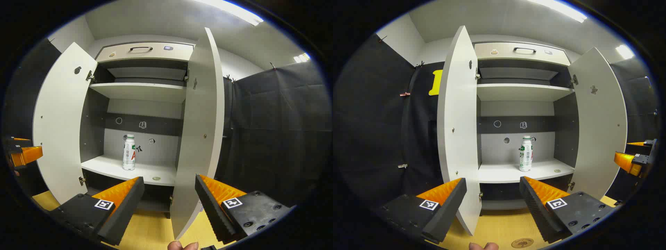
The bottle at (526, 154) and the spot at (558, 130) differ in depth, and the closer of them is the bottle at (526, 154).
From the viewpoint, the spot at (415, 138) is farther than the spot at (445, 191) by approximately 66.0 centimeters.
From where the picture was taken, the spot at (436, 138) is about 82.2 centimeters away.
